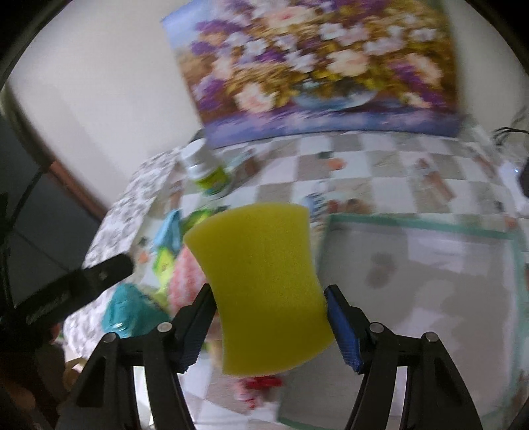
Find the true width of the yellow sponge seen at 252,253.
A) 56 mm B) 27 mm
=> A)
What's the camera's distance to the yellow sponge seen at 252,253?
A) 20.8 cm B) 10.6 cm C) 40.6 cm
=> B)
